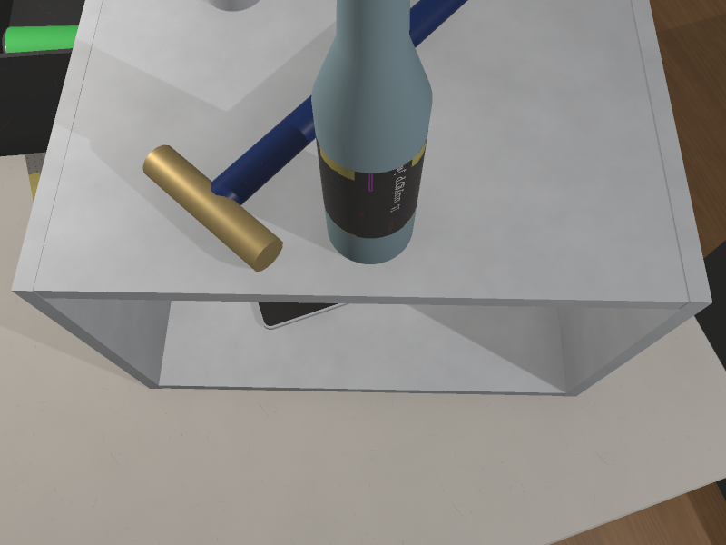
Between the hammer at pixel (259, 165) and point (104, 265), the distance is 124 mm.
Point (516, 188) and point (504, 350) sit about 284 mm from each other.
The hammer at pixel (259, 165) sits 431 mm from the camera.
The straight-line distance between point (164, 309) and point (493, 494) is 400 mm.
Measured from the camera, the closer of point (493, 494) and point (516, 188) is point (516, 188).
